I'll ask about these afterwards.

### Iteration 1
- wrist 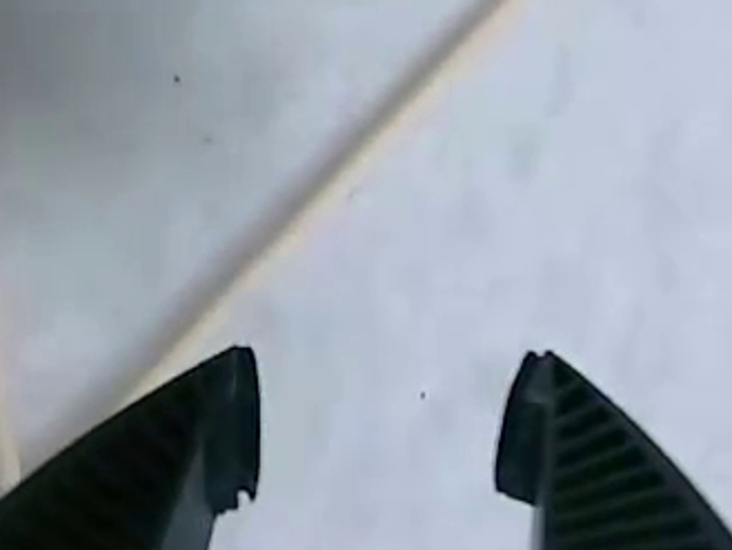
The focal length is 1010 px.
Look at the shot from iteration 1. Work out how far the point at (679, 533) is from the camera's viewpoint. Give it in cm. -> 10.0 centimeters
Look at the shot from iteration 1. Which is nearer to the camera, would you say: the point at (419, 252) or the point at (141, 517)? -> the point at (141, 517)

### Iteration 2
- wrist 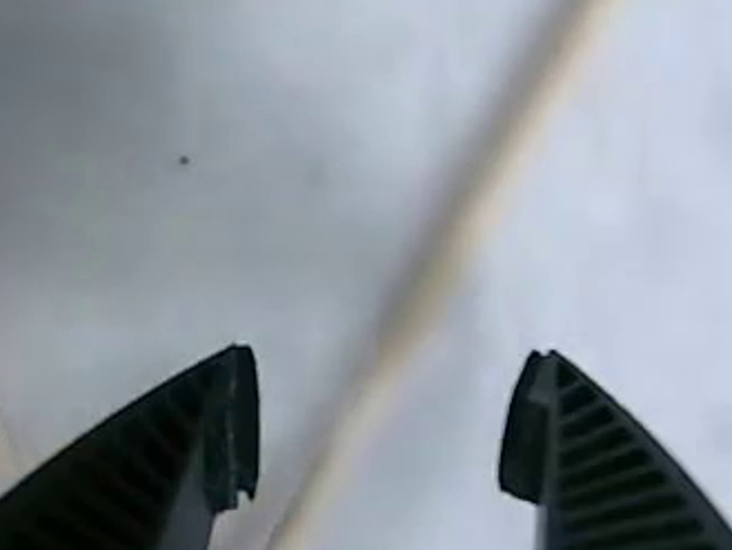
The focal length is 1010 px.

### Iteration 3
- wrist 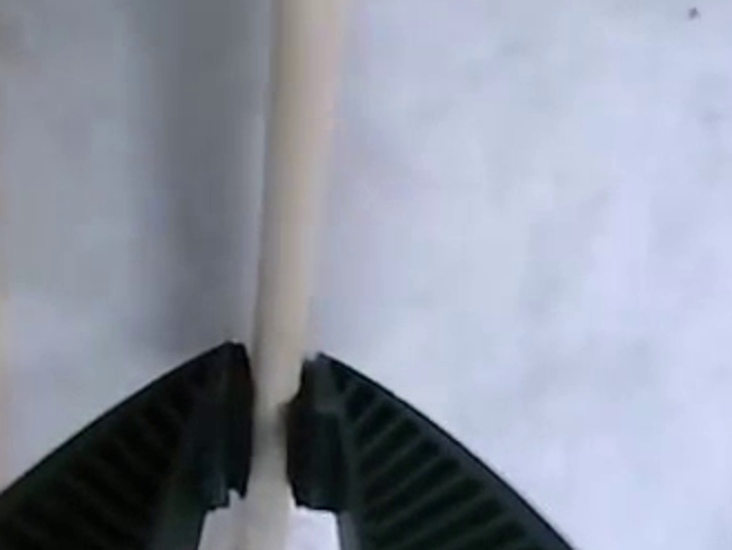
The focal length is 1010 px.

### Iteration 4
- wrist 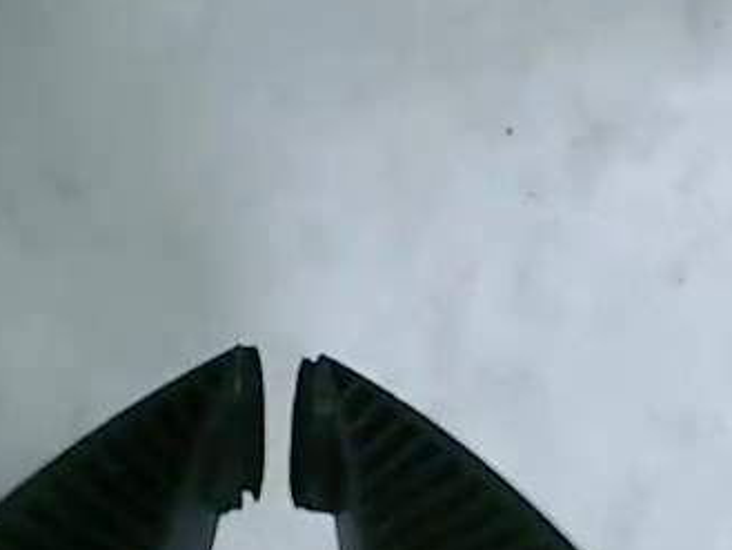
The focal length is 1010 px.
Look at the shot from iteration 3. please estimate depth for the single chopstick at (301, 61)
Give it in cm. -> 11.7 centimeters
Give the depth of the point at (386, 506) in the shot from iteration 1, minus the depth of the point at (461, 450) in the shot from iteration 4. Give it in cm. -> 8.8 centimeters
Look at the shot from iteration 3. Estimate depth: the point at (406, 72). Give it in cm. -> 12.2 centimeters
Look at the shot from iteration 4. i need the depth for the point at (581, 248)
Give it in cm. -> 18.1 centimeters
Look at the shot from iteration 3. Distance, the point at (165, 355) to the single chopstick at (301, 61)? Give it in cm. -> 4.3 centimeters
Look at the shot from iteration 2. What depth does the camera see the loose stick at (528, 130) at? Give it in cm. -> 12.8 centimeters
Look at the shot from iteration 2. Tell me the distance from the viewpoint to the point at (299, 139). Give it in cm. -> 12.9 centimeters
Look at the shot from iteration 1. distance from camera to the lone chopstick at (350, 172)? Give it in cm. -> 19.7 centimeters
